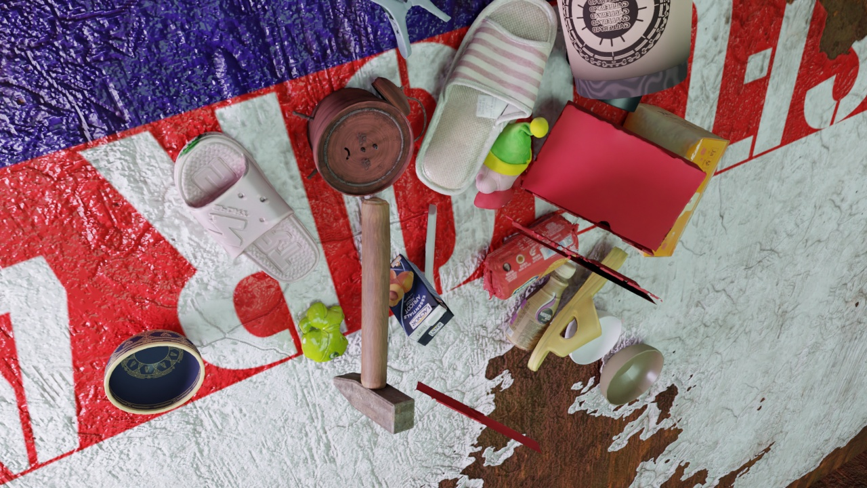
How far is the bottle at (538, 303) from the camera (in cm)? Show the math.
Opposite edges: (568, 262), (515, 345)
Real size ≈ 16.9 cm
Apparent size = √((568 - 515)² + (345 - 262)²) = 98 px
Focal length ≈ 620 px
Depth = focal length × real size / apparent size = 620 × 16.9 / 98 = 106.9 cm
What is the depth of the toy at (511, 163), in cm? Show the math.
Opposite edges: (537, 117), (486, 209)
Real size ≈ 14.0 cm
Apparent size = √((537 - 486)² + (209 - 117)²) = 105 px
Depth = focal length × real size / apparent size = 620 × 14.0 / 105 = 82.7 cm
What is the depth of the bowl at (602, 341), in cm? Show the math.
Opposite edges: (564, 334), (621, 334)
Real size ≈ 10.7 cm
Apparent size = 621 - 564 = 57 px
Depth = focal length × real size / apparent size = 620 × 10.7 / 57 = 116.4 cm
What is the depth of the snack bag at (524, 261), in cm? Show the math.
Opposite edges: (484, 282), (577, 225)
Real size ≈ 17.2 cm
Apparent size = √((577 - 484)² + (282 - 225)²) = 109 px
Depth = focal length × real size / apparent size = 620 × 17.2 / 109 = 97.8 cm
